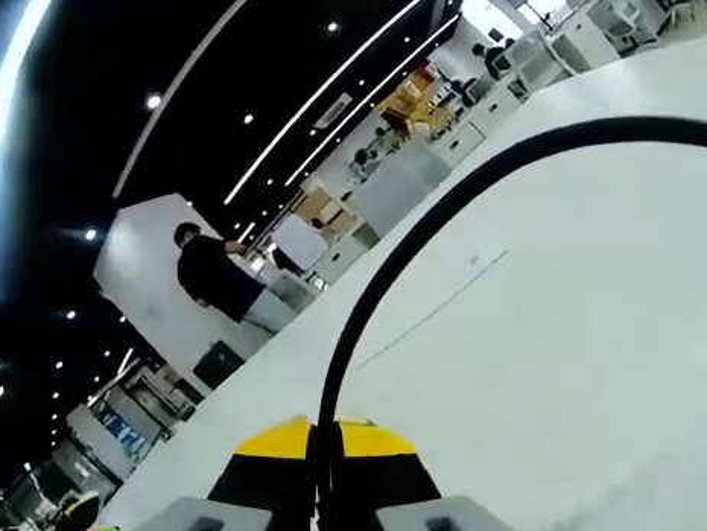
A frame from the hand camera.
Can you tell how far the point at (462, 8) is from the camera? Roughly 4.471 meters
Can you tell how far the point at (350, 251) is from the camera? Roughly 2.367 meters
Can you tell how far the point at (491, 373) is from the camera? Roughly 0.197 meters
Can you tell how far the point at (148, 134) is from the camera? Roughly 2.170 meters
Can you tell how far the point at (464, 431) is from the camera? Roughly 0.173 meters
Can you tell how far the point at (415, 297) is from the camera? Roughly 0.412 meters
